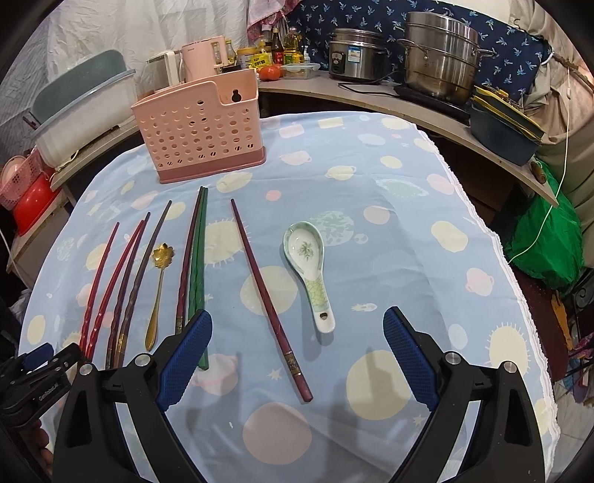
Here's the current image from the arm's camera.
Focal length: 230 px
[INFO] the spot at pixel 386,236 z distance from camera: 225 millimeters.
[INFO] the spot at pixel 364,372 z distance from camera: 146 millimeters.
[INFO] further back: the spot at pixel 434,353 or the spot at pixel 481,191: The spot at pixel 481,191.
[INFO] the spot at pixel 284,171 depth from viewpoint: 312 millimeters.
